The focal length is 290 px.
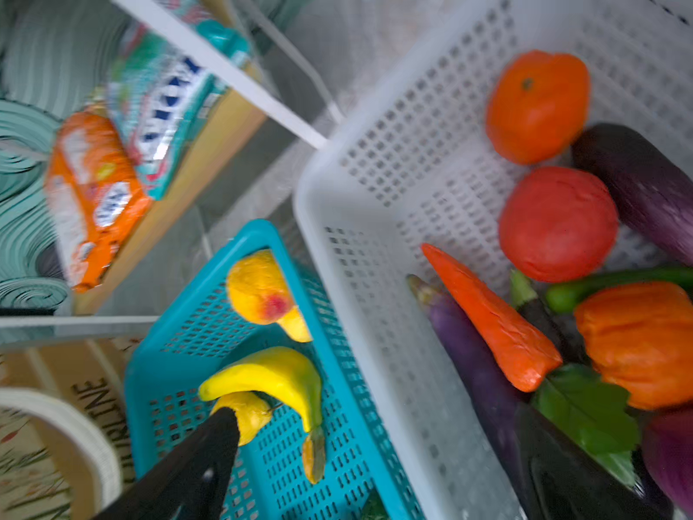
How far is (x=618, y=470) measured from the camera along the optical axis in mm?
125

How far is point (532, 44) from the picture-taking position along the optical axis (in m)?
0.21

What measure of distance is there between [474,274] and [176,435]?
359mm

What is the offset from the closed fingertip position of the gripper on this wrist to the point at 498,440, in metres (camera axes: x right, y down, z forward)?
(0.095, 0.065, 0.095)

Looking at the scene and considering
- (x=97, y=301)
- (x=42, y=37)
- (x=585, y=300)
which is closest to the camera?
(x=585, y=300)

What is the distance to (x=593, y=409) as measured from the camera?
14.5 centimetres

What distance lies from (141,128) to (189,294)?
0.15 metres

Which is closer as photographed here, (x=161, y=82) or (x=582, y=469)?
(x=582, y=469)

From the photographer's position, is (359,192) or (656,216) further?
(359,192)

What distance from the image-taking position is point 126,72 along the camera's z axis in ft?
0.81

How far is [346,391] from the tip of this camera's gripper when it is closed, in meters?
0.11

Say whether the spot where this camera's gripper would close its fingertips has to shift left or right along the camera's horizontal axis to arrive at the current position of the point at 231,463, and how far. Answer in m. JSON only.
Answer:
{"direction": "left", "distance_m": 0.043}

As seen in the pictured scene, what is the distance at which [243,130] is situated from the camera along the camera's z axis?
0.21 m

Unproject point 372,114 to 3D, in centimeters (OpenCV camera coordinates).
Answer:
(2.1, -10.6, 22.5)

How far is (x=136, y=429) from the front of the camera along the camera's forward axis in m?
0.33

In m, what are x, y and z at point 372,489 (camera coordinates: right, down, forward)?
(0.026, 0.198, 0.270)

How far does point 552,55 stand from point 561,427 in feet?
0.74

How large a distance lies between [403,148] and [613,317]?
189 millimetres

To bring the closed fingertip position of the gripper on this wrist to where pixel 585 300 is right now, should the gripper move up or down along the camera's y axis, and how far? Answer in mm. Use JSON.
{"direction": "up", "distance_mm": 22}

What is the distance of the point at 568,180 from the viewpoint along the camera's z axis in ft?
0.57

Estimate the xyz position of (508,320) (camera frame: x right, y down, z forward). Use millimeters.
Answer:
(114, 39, 195)

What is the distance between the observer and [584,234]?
168 mm

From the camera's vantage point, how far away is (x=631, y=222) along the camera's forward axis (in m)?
0.18

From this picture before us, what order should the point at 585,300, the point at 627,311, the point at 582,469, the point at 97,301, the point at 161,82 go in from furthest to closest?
the point at 97,301 → the point at 161,82 → the point at 585,300 → the point at 627,311 → the point at 582,469

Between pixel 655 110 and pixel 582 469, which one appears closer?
pixel 582 469

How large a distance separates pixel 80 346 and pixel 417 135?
1.523 feet

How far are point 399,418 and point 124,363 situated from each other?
0.39 metres
